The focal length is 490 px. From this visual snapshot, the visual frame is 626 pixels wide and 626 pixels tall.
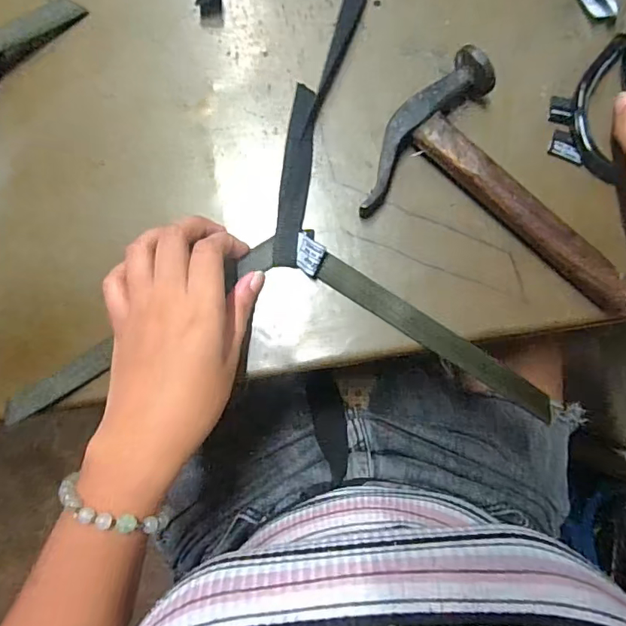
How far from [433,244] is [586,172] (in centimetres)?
11.3

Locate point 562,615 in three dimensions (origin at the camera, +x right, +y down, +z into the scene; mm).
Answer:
(99, 119, 192)

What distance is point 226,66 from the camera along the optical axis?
0.331 m

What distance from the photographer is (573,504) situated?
703 millimetres

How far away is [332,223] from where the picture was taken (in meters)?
0.323

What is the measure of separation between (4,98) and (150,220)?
0.129 meters

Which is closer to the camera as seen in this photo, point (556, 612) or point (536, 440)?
point (556, 612)

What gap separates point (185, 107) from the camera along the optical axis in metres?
0.329

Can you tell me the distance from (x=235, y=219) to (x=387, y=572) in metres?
0.220

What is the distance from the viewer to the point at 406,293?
317 millimetres

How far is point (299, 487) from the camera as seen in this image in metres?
0.436

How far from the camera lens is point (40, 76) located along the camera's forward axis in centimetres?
32.9

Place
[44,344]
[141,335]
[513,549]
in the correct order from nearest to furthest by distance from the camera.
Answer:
[513,549] < [141,335] < [44,344]

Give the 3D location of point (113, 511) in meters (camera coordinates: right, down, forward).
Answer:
(-0.100, 0.100, 0.251)

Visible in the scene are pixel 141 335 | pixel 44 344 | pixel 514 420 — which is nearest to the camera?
pixel 141 335

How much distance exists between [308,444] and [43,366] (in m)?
0.236

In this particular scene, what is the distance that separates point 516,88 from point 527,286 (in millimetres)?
136

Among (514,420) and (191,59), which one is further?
(514,420)

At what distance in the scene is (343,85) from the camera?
32.9 cm

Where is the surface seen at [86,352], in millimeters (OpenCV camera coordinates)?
(-146, 25, 321)

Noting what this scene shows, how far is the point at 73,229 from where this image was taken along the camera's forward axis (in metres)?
0.321

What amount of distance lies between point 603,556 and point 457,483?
1.375 ft

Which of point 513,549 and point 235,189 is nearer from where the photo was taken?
point 513,549
